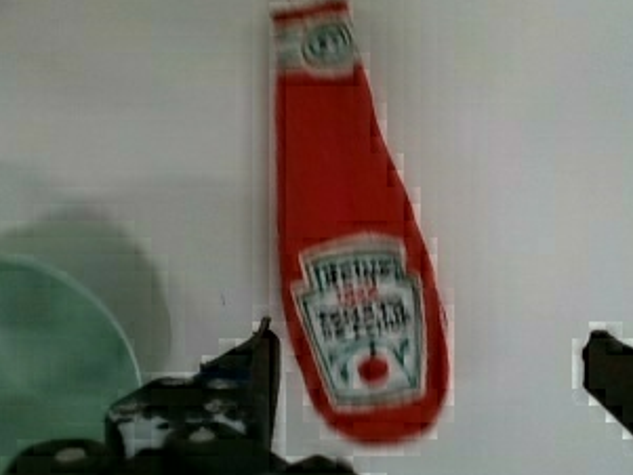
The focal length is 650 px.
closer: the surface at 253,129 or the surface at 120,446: The surface at 120,446
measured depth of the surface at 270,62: 35.8cm
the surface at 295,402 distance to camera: 33.1cm
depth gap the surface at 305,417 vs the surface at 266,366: 19.8cm
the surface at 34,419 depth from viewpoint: 32.6cm
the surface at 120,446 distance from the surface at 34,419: 25.7cm
